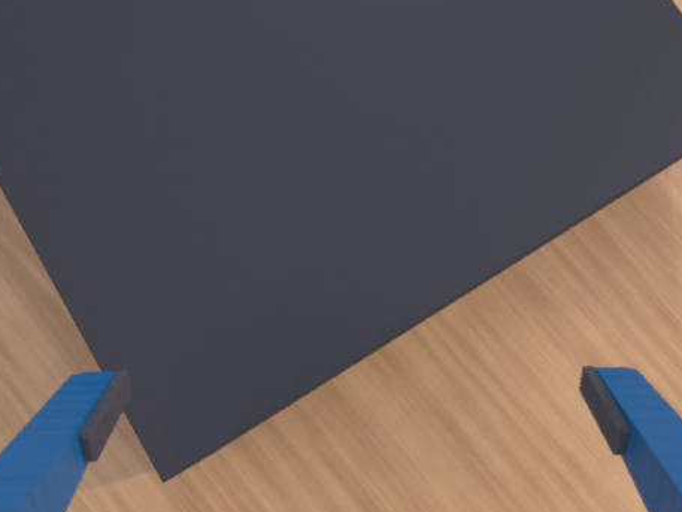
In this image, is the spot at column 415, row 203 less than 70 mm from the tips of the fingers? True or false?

False.

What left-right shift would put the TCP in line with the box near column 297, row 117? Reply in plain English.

19 mm to the left to line up with the box near column 297, row 117.

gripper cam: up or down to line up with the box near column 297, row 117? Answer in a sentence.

Move the hand up.

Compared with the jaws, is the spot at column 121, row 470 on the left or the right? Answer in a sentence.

I'm going with left.

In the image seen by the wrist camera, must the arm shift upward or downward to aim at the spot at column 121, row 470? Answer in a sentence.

Shift down.

